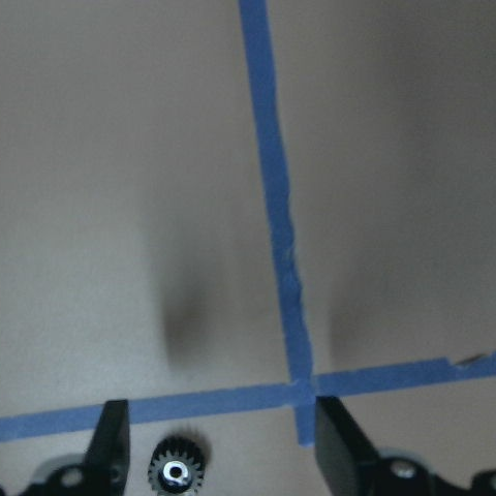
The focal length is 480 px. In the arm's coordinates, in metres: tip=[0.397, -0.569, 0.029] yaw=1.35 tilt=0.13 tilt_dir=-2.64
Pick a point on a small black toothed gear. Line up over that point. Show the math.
Small black toothed gear: pixel (177, 467)
Where the gripper would land: (221, 390)
Gap right in the image: about -0.018 m
Gap up in the image: about -0.030 m
Image right, in the arm's axes = (cos(yaw), sin(yaw)) = (cos(1.35), sin(1.35)) = (0.219, 0.976)
Image up, in the arm's axes = (-sin(yaw), cos(yaw)) = (-0.976, 0.219)
Move = gap right * image right + gap up * image up = -0.018 * (0.219, 0.976) + (-0.030) * (-0.976, 0.219) = (0.025, -0.024) m
New position = tip + move = (0.397, -0.569) + (0.025, -0.024) = (0.422, -0.593) m
Distance to move = sqrt(0.025^2 + (-0.024)^2) = 0.035 m
Lined up before the move (within 0.02 m)? 0.035 >= 0.02, so no
